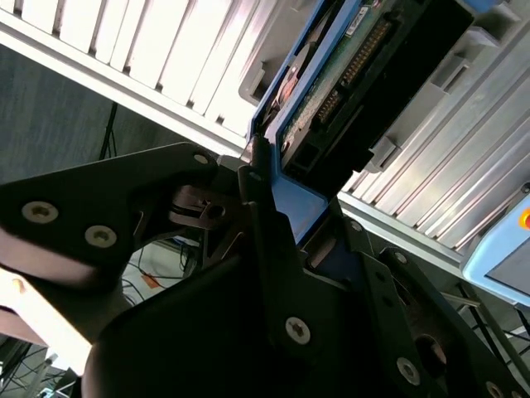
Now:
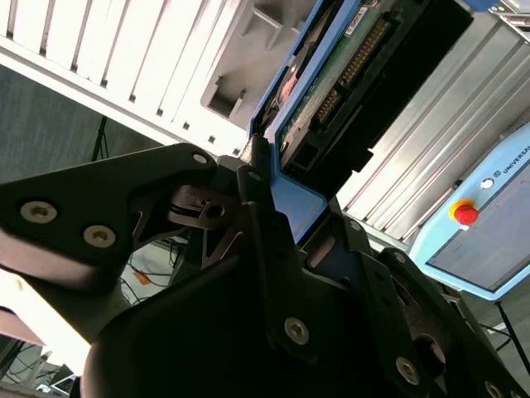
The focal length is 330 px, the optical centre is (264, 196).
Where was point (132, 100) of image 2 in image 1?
[159, 90]
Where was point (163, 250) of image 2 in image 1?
[172, 253]
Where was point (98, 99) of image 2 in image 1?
[119, 88]
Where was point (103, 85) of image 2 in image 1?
[126, 72]
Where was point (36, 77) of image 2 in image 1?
[47, 63]
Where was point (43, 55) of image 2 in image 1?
[56, 36]
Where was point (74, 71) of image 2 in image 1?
[92, 56]
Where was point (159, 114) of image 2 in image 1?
[189, 105]
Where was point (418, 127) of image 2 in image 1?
[487, 122]
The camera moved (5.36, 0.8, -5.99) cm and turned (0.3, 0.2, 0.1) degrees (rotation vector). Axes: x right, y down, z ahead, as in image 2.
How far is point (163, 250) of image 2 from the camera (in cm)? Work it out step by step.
In image 1: (172, 253)
Lens distortion: small
With the camera's turn undone = (172, 253) rotated by (-0.3, -0.2, -0.1) degrees = (171, 255)
Disparity in x = 171 − 163 = 8 px, too small to triangulate
Estimated depth ≈ 143.7 cm
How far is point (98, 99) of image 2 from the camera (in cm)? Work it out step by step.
In image 1: (119, 88)
Lens distortion: small
With the camera's turn undone = (119, 88) rotated by (-0.3, -0.2, -0.1) degrees = (118, 90)
Disparity in x = 118 − 98 = 20 px
Pixels from centre = 118 − 264 = -146 px
Depth = (focal length × move right − pixels from centre × move ahead) / disparity = (330 × 5.36 − (-146) × (-5.99)) / 20 = (1768.8 − 874.54) / 20 = 894.26 / 20 = 44.7 cm
